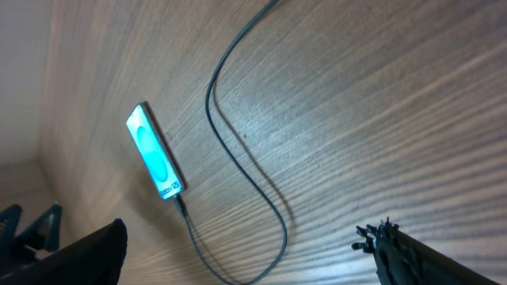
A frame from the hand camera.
The lateral correction needed for the phone is to the left.
